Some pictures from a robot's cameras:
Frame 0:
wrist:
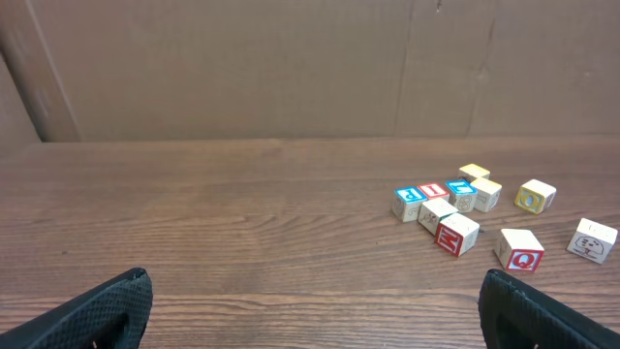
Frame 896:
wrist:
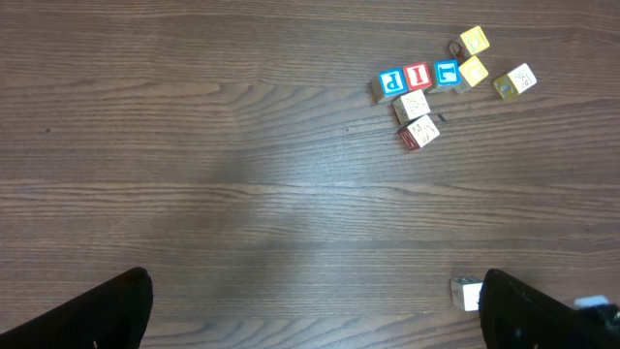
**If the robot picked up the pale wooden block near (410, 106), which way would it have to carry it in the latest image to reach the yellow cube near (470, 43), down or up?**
up

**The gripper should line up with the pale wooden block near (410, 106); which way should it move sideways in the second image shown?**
right

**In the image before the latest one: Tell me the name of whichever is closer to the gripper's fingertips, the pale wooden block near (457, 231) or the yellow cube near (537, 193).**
the pale wooden block

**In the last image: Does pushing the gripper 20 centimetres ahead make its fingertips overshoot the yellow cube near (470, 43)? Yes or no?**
no

